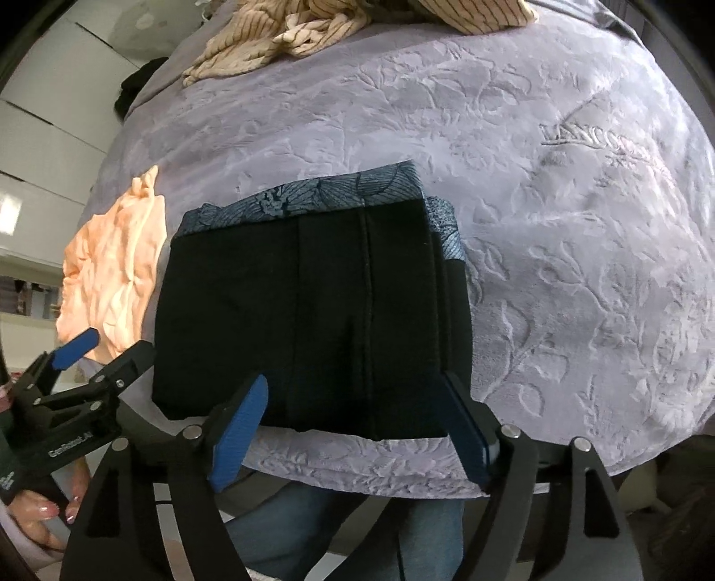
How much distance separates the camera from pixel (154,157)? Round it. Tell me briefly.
Approximately 40 cm.
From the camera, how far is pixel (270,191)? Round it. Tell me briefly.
About 21 cm.
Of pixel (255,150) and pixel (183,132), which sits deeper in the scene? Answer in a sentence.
It's pixel (183,132).
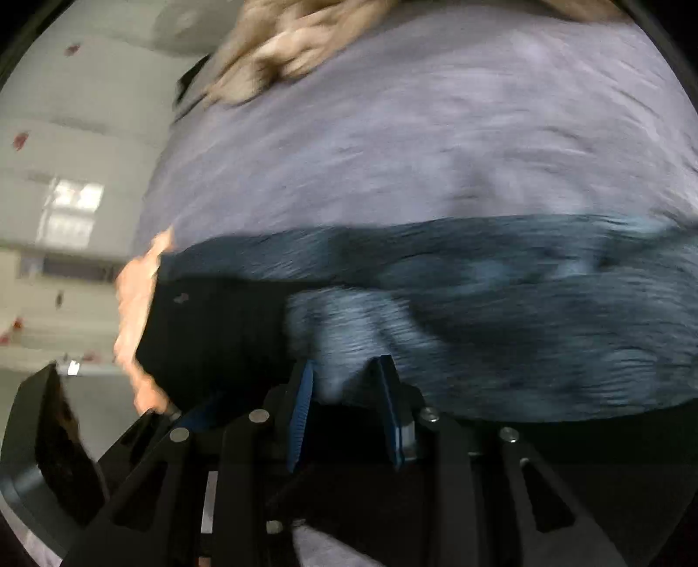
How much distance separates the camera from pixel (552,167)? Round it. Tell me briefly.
Approximately 7 cm.
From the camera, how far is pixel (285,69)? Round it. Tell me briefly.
About 20 cm.
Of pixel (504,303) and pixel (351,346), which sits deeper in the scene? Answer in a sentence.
It's pixel (351,346).
